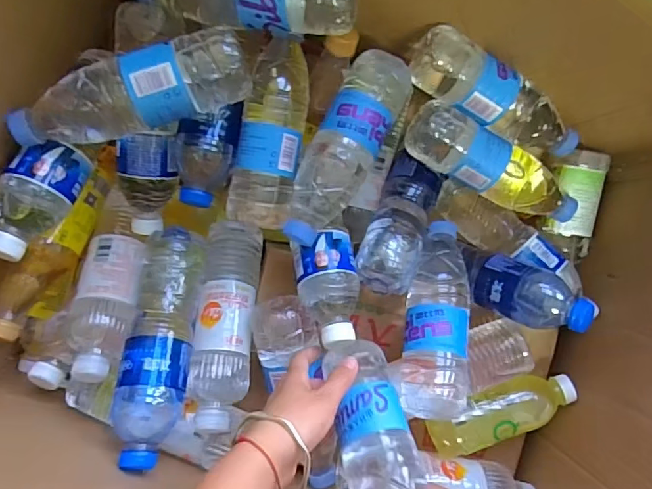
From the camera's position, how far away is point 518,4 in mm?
430

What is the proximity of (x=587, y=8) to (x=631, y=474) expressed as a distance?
1.362 ft

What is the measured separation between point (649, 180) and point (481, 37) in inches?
9.26

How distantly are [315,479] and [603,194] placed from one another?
0.465 metres

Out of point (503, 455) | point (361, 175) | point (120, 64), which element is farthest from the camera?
point (503, 455)

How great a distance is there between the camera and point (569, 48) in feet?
1.495

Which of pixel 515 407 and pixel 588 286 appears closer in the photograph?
pixel 515 407

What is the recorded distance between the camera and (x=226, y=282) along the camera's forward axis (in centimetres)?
52.4

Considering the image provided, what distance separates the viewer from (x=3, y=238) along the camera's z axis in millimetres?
439

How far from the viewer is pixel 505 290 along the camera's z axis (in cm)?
50.9

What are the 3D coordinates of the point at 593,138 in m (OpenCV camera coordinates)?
(0.302, -0.120, 0.549)

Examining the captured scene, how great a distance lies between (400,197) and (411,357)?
174mm

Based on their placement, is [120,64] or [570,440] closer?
[120,64]

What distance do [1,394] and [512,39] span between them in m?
0.612

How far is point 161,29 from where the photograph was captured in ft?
1.543

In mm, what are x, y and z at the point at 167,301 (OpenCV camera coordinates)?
(-156, 56, 491)

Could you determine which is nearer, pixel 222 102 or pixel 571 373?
pixel 222 102

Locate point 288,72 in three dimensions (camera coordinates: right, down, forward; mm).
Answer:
(-38, -175, 501)

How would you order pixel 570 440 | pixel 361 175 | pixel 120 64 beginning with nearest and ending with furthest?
pixel 120 64
pixel 361 175
pixel 570 440

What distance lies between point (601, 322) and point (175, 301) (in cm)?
45.3

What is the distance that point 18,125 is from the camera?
436 mm

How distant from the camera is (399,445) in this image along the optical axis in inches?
16.94

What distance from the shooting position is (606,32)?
412 mm
